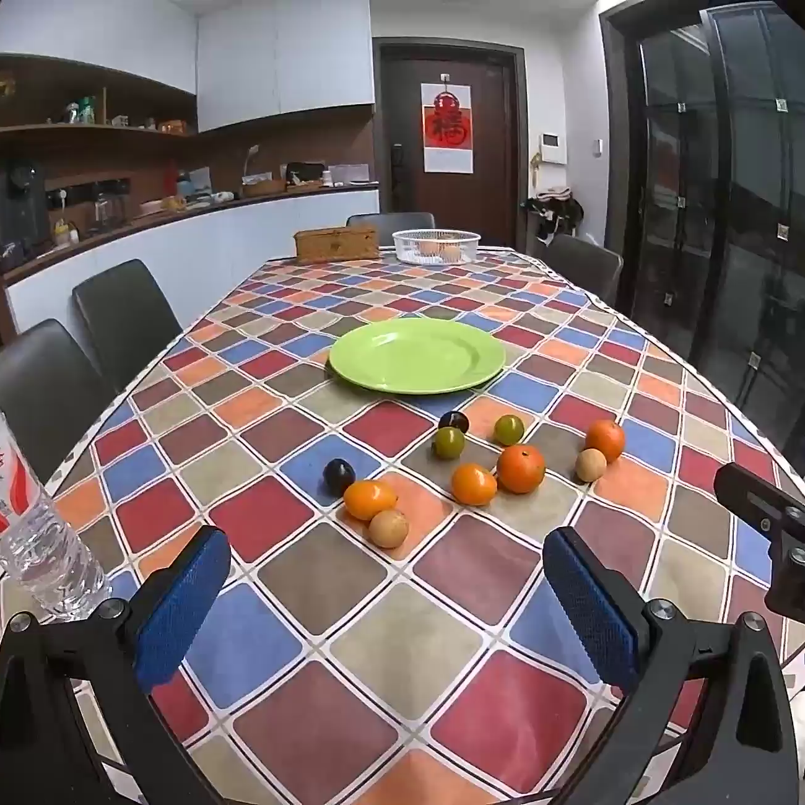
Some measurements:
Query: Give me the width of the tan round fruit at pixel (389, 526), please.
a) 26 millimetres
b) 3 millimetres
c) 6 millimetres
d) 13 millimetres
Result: a)
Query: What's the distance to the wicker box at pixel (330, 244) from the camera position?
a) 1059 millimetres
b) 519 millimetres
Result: a)
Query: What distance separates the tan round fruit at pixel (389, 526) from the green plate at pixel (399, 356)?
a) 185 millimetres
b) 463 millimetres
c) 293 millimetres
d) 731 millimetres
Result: c)
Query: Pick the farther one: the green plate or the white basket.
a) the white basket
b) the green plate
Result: a)
